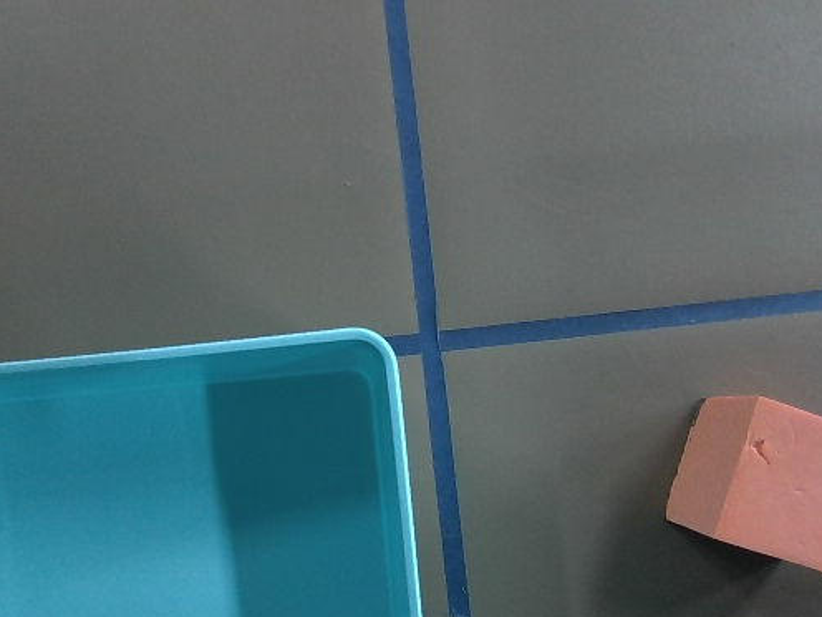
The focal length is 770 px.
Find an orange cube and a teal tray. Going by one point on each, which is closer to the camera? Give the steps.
Orange cube: at (784, 481), depth ≈ 31.2 cm
Teal tray: at (136, 573), depth ≈ 36.6 cm
Depths: 31.2 < 36.6
Closer: orange cube
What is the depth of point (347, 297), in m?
0.367
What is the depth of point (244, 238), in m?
0.367
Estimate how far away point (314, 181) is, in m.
0.367
